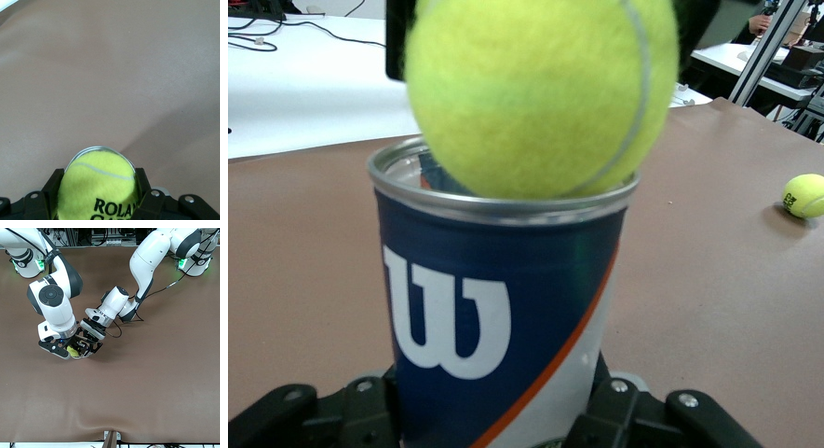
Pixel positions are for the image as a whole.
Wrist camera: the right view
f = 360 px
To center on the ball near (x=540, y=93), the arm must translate right.
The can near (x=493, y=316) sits 0.094 meters from the gripper's fingertips.
